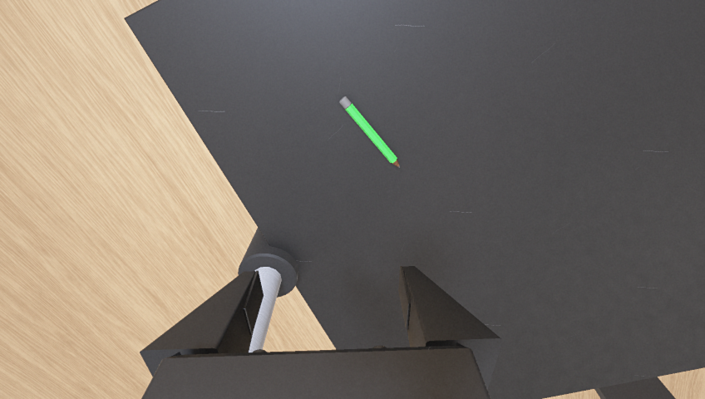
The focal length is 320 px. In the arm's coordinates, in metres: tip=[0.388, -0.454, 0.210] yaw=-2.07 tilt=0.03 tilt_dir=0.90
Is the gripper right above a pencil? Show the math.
Pencil: at (368, 130)
Going straight down, the gripper lands at: (347, 115)
Gap right in the image ≈ 0.026 m
Gap up in the image ≈ -0.016 m
Image right, in the arm's axes = (cos(yaw), sin(yaw)) = (cos(-2.07), sin(-2.07)) = (-0.479, -0.878)
Image up, in the arm's axes = (-sin(yaw), cos(yaw)) = (0.878, -0.479)
Move = gap right × image right + gap up × image up = 0.026 × (-0.479, -0.878) + (-0.016) × (0.878, -0.479) = (-0.027, -0.015) m
New position = tip + move = (0.388, -0.454) + (-0.027, -0.015) = (0.361, -0.469) m
Distance to move = √((-0.027)² + (-0.015)²) = 0.031 m
Lined up (within 0.02 m)? 0.031 ≥ 0.02, so no
